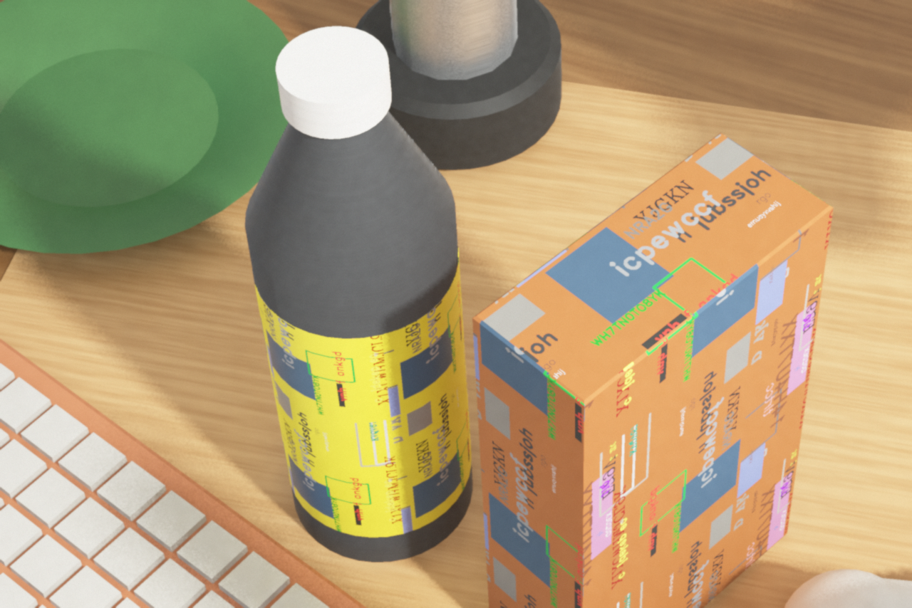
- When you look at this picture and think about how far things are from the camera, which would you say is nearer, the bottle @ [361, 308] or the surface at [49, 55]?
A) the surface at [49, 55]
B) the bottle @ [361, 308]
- B)
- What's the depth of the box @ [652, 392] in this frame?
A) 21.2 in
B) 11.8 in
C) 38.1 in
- A)
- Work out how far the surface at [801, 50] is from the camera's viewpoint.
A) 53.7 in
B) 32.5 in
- B)
